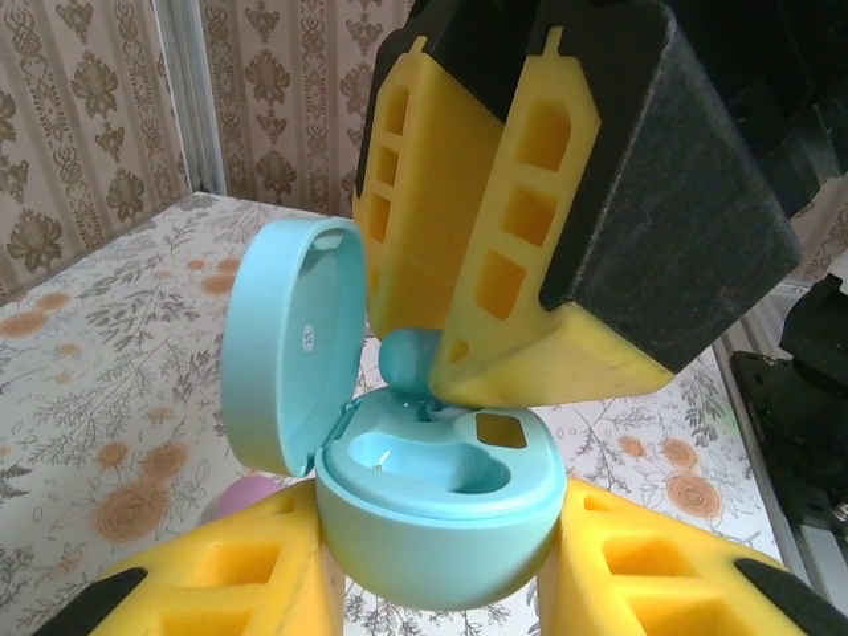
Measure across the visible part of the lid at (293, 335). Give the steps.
Real span ≈ 3.6 cm
Opposite edges: (274, 471), (310, 218)
Apparent span = √((310 − 274)² + (471 − 218)²) = 256 px
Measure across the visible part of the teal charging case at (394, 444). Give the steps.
Real span ≈ 5.6 cm
Opposite edges: (237, 278), (524, 582)
Apparent span = √((524 − 237)² + (582 − 278)²) = 418 px
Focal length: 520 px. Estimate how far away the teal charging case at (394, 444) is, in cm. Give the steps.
Depth = focal length × real span ÷ apparent span = 520 × 5.6 ÷ 418 = 7.0 cm
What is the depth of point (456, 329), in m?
0.090
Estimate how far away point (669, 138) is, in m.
0.064
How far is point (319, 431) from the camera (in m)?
0.089
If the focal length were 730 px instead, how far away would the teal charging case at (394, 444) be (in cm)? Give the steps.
Depth = focal length × real span ÷ apparent span = 730 × 5.6 ÷ 418 = 9.8 cm
